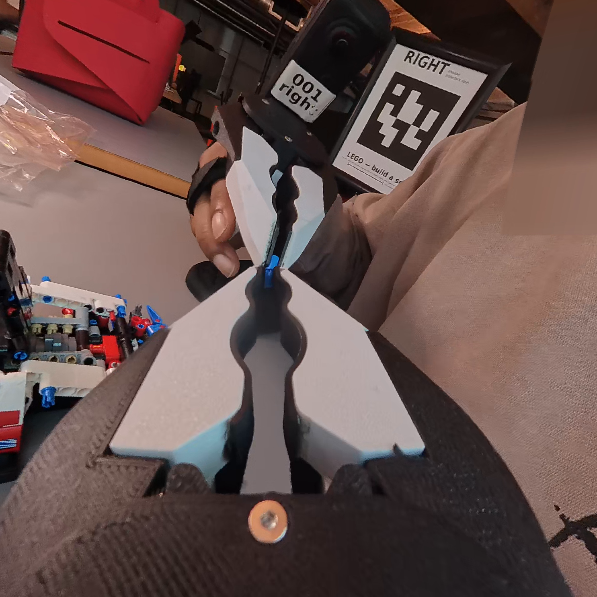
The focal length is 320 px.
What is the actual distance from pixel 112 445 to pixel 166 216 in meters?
0.495

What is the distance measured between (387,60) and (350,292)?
0.587 metres

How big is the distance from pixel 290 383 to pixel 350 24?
0.719 feet

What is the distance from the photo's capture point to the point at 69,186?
425 mm

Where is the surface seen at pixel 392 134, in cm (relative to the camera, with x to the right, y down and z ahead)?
(19.8, -35.4, 72.6)

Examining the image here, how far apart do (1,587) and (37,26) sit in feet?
3.383

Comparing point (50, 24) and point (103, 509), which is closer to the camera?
point (103, 509)

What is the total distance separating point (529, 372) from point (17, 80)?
1044 millimetres

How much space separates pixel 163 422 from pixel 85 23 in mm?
976

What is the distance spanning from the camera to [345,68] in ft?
0.714

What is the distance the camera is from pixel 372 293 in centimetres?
36.6

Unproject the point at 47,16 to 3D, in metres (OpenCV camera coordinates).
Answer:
(-0.530, -0.591, 0.639)

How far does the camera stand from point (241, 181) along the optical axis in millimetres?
169

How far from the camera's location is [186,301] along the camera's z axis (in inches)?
12.96

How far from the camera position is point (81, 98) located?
0.775 meters

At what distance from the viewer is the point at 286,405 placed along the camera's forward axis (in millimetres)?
82

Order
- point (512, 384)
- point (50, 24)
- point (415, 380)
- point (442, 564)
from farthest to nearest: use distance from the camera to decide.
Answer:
point (50, 24)
point (512, 384)
point (415, 380)
point (442, 564)

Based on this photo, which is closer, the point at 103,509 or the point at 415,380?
the point at 103,509

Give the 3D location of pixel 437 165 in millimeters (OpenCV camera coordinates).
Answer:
(146, -142, 364)

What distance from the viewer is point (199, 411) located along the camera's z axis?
0.070m

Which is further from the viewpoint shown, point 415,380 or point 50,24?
point 50,24

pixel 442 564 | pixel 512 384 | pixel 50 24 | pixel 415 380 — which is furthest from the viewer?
pixel 50 24

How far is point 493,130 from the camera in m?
0.317
